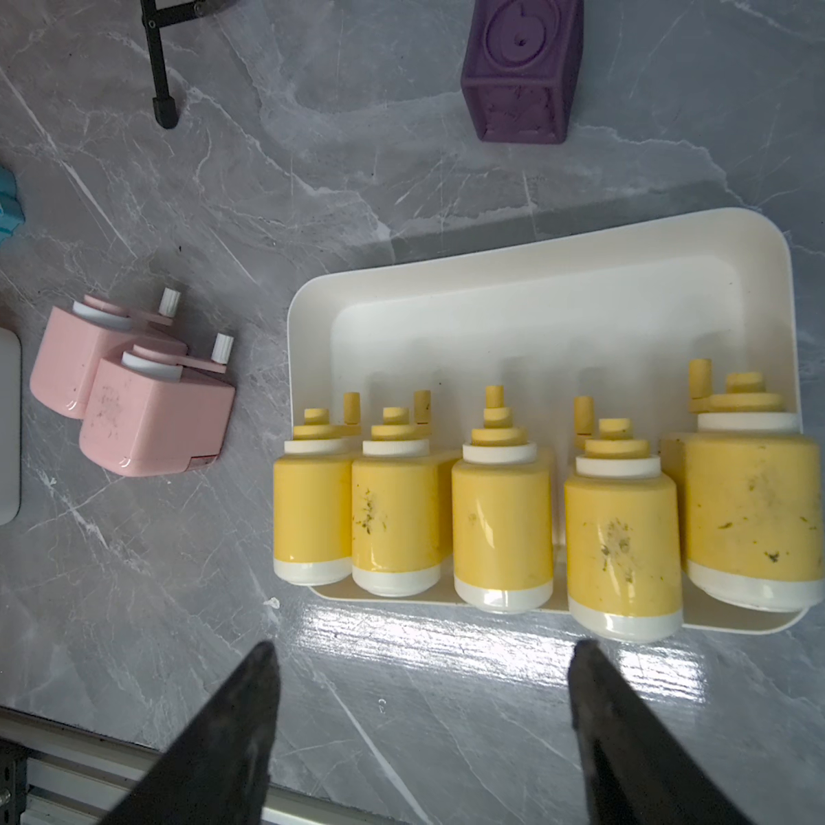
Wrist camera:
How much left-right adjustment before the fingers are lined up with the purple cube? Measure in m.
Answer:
0.050 metres right.
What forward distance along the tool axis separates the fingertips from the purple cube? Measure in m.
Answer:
About 0.232 metres.
